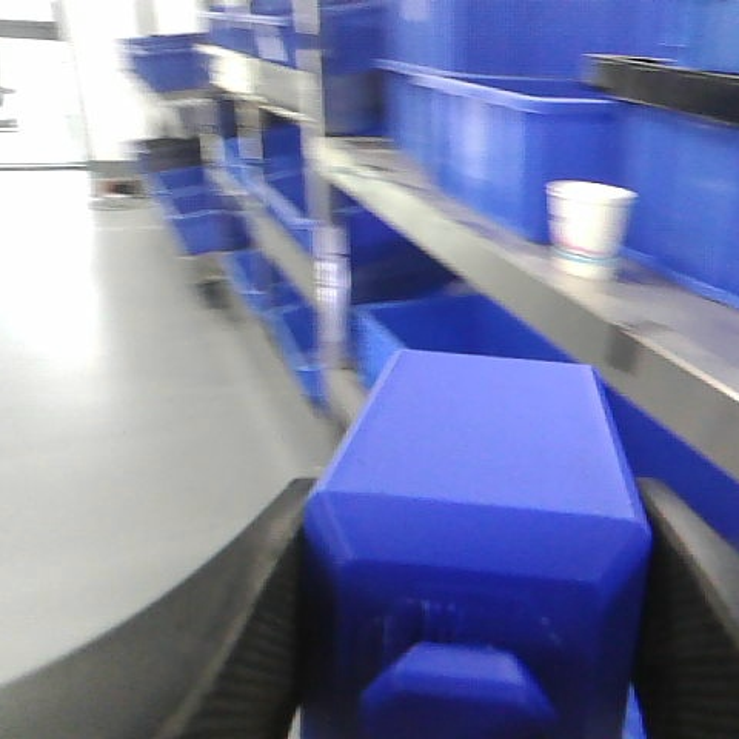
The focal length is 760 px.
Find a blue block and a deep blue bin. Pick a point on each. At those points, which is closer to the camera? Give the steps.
Blue block: pixel (474, 516), depth ≈ 9.7 cm
Deep blue bin: pixel (461, 324), depth ≈ 174.6 cm
Depths: 9.7 < 174.6
Answer: blue block
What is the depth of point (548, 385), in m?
0.141
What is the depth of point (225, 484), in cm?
195.7
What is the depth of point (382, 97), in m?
1.532
